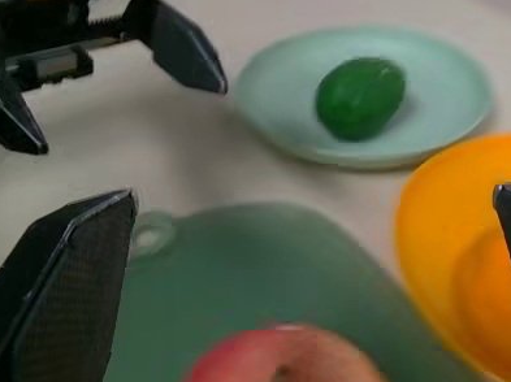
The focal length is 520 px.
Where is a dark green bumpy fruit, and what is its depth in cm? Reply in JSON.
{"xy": [360, 95], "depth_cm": 34.8}
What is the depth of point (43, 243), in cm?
7.0
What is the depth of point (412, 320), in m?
0.25
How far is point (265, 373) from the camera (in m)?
0.17
